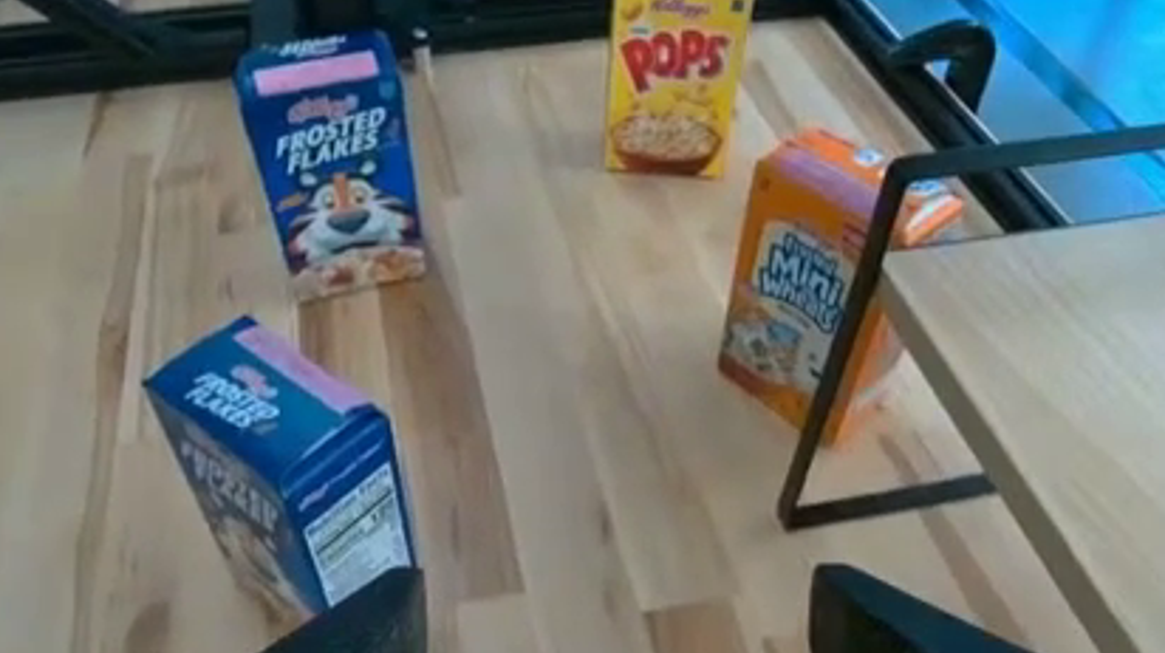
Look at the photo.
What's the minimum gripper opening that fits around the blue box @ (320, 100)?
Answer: 2.8 inches.
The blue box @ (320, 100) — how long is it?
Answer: 5.0 inches.
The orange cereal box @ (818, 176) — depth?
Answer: 14.1 inches.
